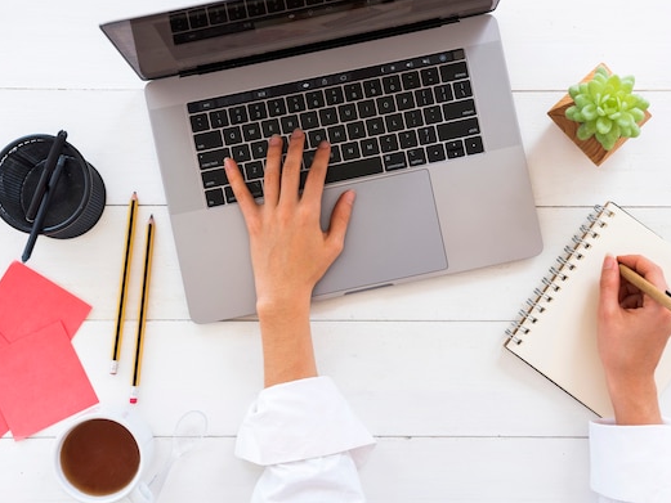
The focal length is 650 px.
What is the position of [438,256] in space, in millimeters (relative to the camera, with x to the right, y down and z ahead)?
(123, 6, 770)

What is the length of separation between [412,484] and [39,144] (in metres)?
0.60

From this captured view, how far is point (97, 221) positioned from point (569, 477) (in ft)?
2.19

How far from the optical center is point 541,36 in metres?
0.82

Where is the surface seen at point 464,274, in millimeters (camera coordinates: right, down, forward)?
(161, 29, 806)

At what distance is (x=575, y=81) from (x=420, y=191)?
257 millimetres

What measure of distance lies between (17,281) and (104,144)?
0.20m

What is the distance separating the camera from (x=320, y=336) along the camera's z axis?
812mm

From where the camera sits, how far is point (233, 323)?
31.9 inches

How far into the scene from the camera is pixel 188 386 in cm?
81

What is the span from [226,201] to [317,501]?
1.18ft

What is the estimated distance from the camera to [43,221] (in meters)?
0.74

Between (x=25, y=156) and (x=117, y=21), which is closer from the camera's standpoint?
(x=117, y=21)

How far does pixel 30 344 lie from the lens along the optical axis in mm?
816

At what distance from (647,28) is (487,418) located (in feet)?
1.75

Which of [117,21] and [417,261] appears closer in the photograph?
[117,21]

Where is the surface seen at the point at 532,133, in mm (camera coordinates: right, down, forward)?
(250, -150, 814)

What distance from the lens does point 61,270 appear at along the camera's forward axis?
2.71ft

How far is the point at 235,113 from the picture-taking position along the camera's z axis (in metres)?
0.76

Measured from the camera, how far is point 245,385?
81cm

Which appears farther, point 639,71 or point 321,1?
point 639,71
